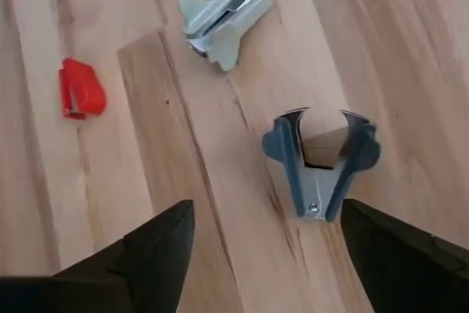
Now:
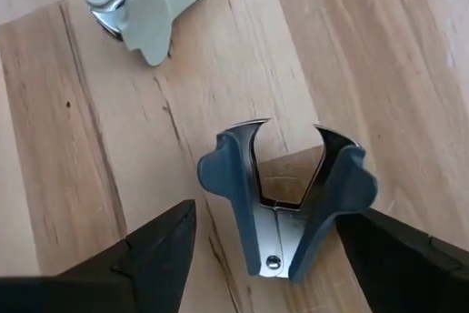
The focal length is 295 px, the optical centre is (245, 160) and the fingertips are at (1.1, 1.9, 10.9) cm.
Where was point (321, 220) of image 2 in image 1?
[345, 178]
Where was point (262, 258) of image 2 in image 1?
[306, 205]
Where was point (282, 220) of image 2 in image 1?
[318, 178]
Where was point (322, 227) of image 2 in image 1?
[346, 183]
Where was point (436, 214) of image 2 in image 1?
[442, 174]
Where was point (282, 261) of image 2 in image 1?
[320, 207]
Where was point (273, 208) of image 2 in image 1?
[314, 170]
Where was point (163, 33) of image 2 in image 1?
[233, 48]
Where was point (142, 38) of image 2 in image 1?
[219, 53]
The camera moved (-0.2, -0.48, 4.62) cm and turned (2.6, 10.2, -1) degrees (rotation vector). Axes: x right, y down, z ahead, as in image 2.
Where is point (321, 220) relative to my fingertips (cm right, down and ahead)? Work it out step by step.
In image 1: (345, 178)
Lens distortion: small
With the camera's turn undone = (345, 178) rotated by (-2.6, -10.2, 1) degrees = (289, 192)
Shift in x = 289 - 321 = -32 px
Pixels from centre = 289 - 245 = 44 px
Depth = (focal length * move right - pixels from centre * move ahead) / shift = (295 * (-0.2) - 44 * 4.62) / (-32) = (-59 - 203.28) / (-32) = -262.28 / (-32) = 8.2 cm
Right of the camera = (x - centre x) * depth / focal length = (321 - 245) * 8.2 / 295 = 2.1 cm
Down from the camera = (y - centre y) * depth / focal length = (220 - 160) * 8.2 / 295 = 1.7 cm
From the fingertips = (right, down, depth) - fingertips = (2.1, 1.7, 8.2) - (1.1, 1.9, 10.9) = (1.0, -0.2, -2.7) cm
Between the fingers? maybe
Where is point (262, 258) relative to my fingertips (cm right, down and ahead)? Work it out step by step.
In image 1: (306, 205)
Lens distortion: small
With the camera's turn undone = (306, 205) rotated by (-2.6, -10.2, 1) degrees = (252, 218)
Shift in y = 218 - 258 = -40 px
Pixels from centre = 218 - 160 = 58 px
Depth = (focal length * move down - pixels from centre * move ahead) / shift = (295 * (-0.48) - 58 * 4.62) / (-40) = (-141.6 - 267.96) / (-40) = -409.56 / (-40) = 10.2 cm
Right of the camera = (x - centre x) * depth / focal length = (262 - 245) * 10.2 / 295 = 0.6 cm
Down from the camera = (y - centre y) * depth / focal length = (258 - 160) * 10.2 / 295 = 3.4 cm
From the fingertips = (right, down, depth) - fingertips = (0.6, 3.4, 10.2) - (1.1, 1.9, 10.9) = (-0.5, 1.5, -0.7) cm
Between the fingers? maybe
